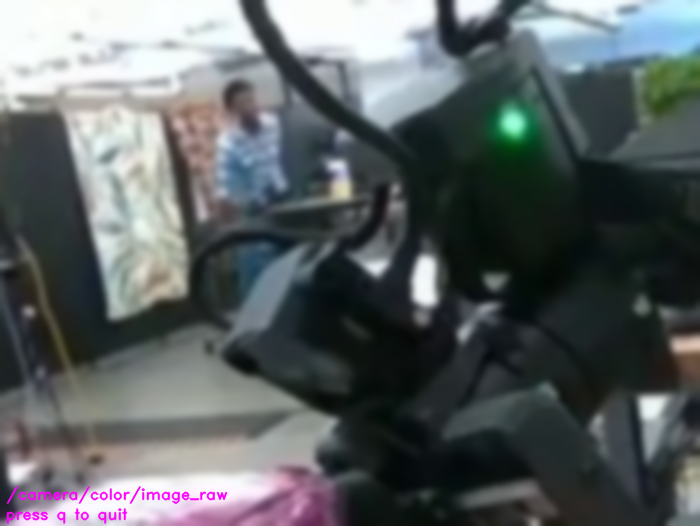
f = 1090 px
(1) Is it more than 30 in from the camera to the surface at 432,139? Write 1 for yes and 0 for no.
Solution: 0
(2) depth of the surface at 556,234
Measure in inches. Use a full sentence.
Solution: In camera coordinates, the surface at 556,234 has a depth of 14.6 in.
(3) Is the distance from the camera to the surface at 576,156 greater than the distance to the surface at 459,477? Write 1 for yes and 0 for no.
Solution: 1
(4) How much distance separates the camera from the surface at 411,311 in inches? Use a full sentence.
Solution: Along the camera's viewing axis, the surface at 411,311 is 13.4 in out.
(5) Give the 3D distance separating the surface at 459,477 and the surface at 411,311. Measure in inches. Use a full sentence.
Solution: The distance separating the surface at 459,477 and the surface at 411,311 is roughly 2.2 in.
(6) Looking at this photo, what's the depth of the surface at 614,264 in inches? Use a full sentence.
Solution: From where the picture was taken, the surface at 614,264 is about 15.3 in away.
